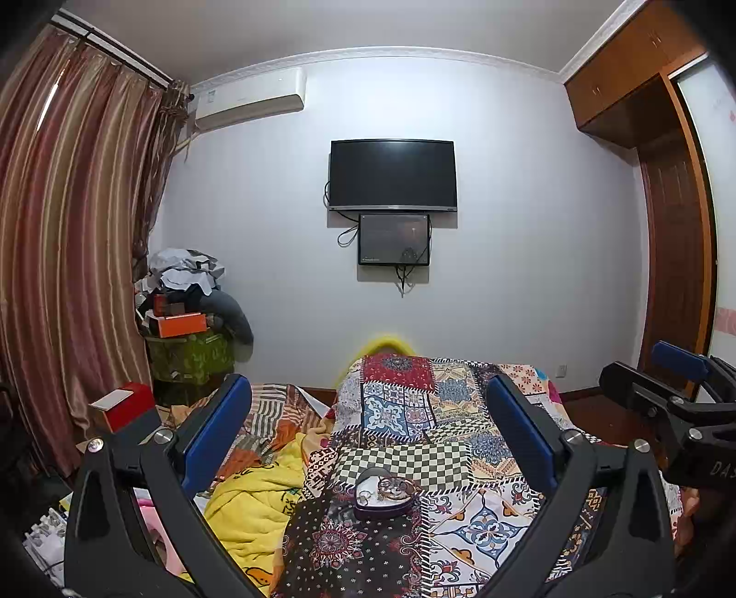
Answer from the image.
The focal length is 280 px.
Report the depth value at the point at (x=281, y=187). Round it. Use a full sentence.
The point at (x=281, y=187) appears at a camera distance of 1.6 m.
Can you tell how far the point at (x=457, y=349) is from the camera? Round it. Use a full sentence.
The photo places the point at (x=457, y=349) at a depth of 1.6 m.
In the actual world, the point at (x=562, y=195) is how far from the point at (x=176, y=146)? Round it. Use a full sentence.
The estimated distance from the point at (x=176, y=146) to the point at (x=562, y=195) is 2.8 m.
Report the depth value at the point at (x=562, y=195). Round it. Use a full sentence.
The z-distance from the camera to the point at (x=562, y=195) is 1.5 m.
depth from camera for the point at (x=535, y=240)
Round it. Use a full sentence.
The photo places the point at (x=535, y=240) at a depth of 1.5 m.
